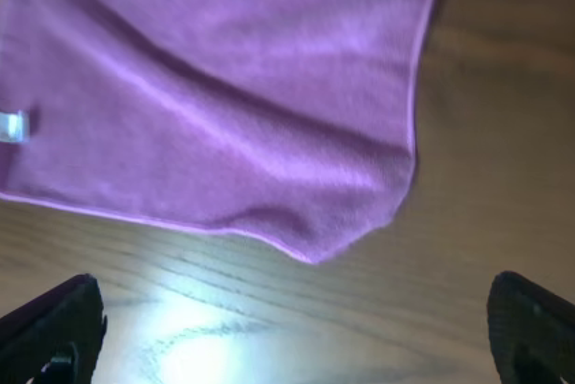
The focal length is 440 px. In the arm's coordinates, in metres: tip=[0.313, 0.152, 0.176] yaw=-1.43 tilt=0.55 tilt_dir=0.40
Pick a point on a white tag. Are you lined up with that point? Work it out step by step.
White tag: pixel (6, 125)
Where the gripper would land: (335, 230)
Error right in the picture ~ -0.234 m
Error up in the picture ~ 0.069 m
Picture right, in the arm's axes = (cos(yaw), sin(yaw)) = (cos(-1.43), sin(-1.43)) = (0.140, -0.990)
Picture up, in the arm's axes = (-sin(yaw), cos(yaw)) = (0.990, 0.140)
Move = error right * picture right + error up * picture up = -0.234 * (0.140, -0.990) + 0.069 * (0.990, 0.140) = (0.036, 0.241) m
Goal = tip + move = (0.313, 0.152) + (0.036, 0.241) = (0.349, 0.393) m
Length of the move = sqrt(0.036**2 + 0.241**2) = 0.244 m
Lined up (within 0.02 m)? 0.244 >= 0.02, so no
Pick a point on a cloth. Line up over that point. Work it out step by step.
Cloth: pixel (208, 30)
Where the gripper would land: (335, 230)
Error right in the picture ~ -0.085 m
Error up in the picture ~ 0.132 m
Picture right, in the arm's axes = (cos(yaw), sin(yaw)) = (cos(-1.43), sin(-1.43)) = (0.140, -0.990)
Picture up, in the arm's axes = (-sin(yaw), cos(yaw)) = (0.990, 0.140)
Move = error right * picture right + error up * picture up = -0.085 * (0.140, -0.990) + 0.132 * (0.990, 0.140) = (0.119, 0.103) m
Goal = tip + move = (0.313, 0.152) + (0.119, 0.103) = (0.432, 0.255) m
Length of the move = sqrt(0.119**2 + 0.103**2) = 0.157 m
Lined up to begin with (within 0.02 m)? 0.157 >= 0.02, so no
